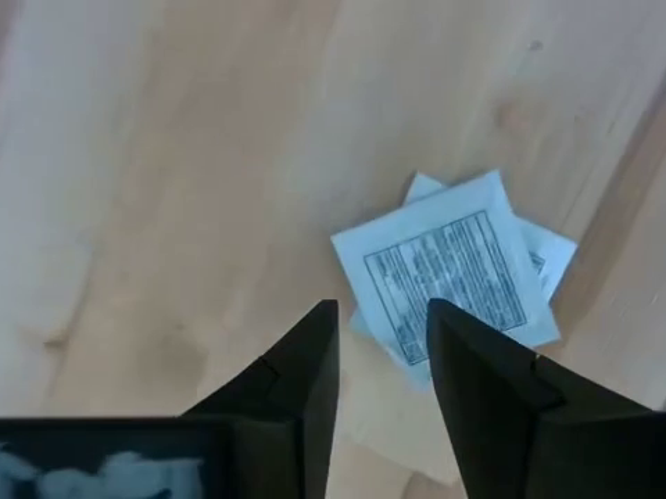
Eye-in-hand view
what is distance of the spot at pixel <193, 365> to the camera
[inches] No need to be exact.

Around 6 inches

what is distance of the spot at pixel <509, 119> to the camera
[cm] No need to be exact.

Around 12 centimetres

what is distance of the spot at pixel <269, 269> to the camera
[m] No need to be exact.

Around 0.14 metres

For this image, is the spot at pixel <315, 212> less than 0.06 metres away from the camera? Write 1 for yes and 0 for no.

0

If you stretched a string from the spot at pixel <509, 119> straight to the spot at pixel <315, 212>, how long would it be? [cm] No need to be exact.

Around 6 centimetres

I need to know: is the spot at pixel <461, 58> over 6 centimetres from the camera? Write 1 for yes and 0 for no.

1

